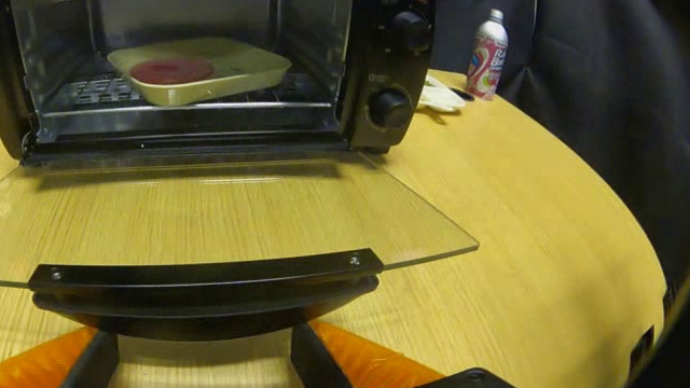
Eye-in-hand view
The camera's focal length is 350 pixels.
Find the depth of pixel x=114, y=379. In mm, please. 108
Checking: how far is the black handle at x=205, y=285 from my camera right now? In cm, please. 9.2
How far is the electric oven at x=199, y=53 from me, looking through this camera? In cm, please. 27.3
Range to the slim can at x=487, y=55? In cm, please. 50.0
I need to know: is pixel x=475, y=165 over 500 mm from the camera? Nope
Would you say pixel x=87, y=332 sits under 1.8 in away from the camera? Nope
